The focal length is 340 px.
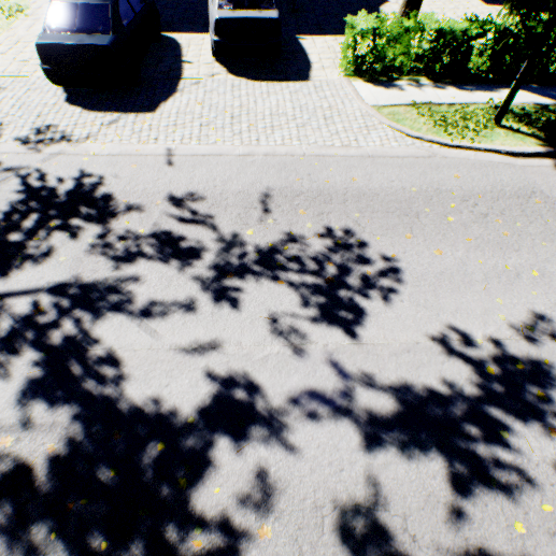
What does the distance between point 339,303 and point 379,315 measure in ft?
1.85

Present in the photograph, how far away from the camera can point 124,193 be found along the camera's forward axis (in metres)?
6.18

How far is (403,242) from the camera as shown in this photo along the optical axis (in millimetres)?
5812

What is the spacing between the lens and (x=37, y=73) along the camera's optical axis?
9.08 metres

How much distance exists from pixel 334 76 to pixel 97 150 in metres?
6.61

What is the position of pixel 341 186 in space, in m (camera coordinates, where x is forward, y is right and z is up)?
(6.68, 1.18, 1.69)

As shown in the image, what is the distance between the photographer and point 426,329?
15.5ft

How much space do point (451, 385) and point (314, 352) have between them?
1.69 metres

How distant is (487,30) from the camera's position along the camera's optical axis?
938cm

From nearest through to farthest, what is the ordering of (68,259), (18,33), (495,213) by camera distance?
(68,259) < (495,213) < (18,33)

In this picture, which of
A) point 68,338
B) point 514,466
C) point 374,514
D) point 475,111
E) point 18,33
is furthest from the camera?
point 18,33

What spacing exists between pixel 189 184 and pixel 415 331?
4614 millimetres

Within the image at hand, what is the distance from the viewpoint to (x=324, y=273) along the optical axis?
5260 mm

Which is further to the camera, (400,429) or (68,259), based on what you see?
(68,259)

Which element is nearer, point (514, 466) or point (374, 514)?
point (374, 514)

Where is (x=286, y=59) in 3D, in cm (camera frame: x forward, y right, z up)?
(1049, 22, 629)

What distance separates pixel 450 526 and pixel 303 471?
4.85 ft

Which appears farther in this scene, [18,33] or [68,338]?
[18,33]

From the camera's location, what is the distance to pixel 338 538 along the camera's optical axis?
315cm

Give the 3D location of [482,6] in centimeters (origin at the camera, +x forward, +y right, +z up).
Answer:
(1482, 803, 1063)

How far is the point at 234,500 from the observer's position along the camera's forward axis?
327 cm

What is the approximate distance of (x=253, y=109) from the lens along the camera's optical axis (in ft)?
27.3

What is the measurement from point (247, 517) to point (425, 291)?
12.4ft
